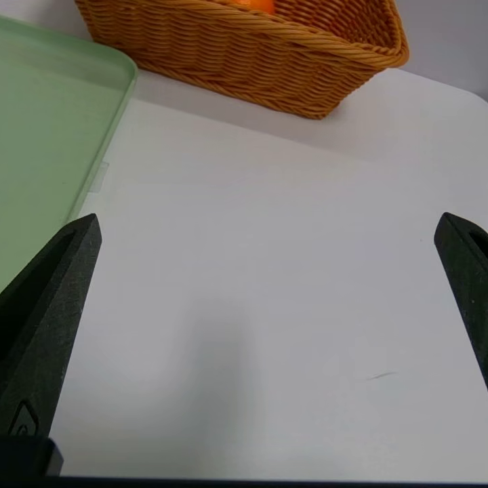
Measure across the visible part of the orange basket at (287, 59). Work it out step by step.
Physical size ≈ 22.8 cm
Opposite edges: (134, 59), (406, 59)
Size in the image = 406 - 134 = 272 px
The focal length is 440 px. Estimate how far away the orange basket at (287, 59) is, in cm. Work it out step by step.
Distance from the camera = focal length × physical size / size in the image = 440 × 22.8 / 272 = 36.9 cm
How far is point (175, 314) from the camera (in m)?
0.253
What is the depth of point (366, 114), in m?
0.446
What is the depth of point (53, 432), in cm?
20.0
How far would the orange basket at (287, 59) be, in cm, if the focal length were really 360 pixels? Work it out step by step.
Distance from the camera = focal length × physical size / size in the image = 360 × 22.8 / 272 = 30.2 cm
